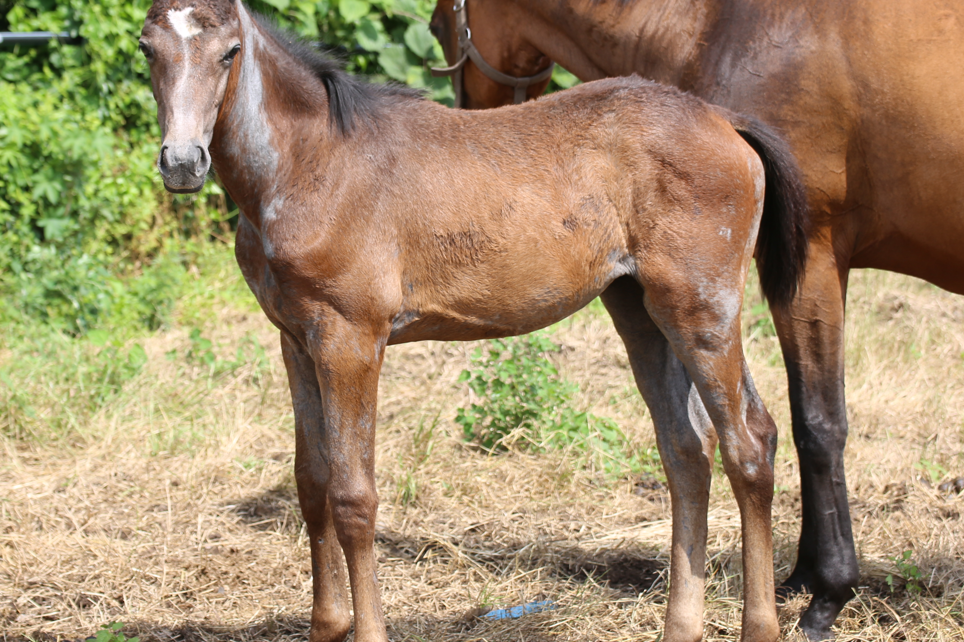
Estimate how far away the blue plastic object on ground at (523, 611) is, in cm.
405.5
